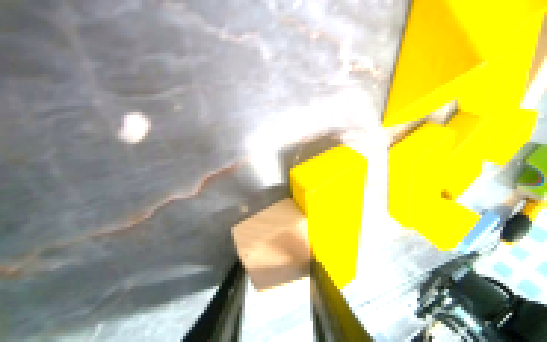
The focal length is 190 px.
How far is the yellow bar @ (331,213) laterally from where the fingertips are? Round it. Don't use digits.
one inch right
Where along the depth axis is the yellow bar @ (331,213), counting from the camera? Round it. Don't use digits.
three inches
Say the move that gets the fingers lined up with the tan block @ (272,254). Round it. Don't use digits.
zero inches left and one inch up
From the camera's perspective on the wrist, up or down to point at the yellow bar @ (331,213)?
up
